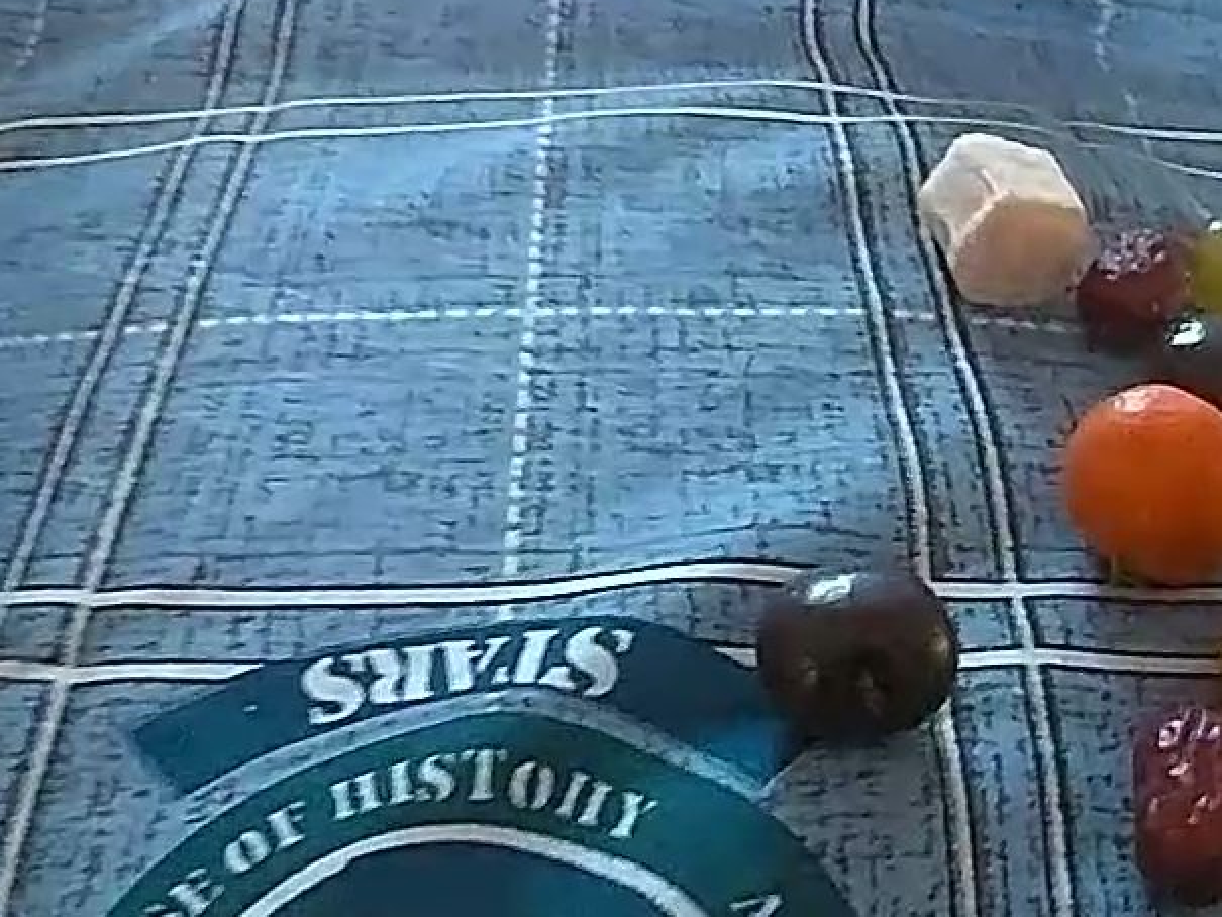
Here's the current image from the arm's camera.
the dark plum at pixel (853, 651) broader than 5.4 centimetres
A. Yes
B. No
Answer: B
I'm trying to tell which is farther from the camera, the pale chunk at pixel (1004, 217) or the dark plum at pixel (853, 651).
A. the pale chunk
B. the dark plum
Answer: A
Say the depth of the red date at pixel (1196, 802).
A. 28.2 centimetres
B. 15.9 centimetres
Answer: B
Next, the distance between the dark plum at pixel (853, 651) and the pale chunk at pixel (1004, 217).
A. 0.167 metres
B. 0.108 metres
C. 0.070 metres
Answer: B
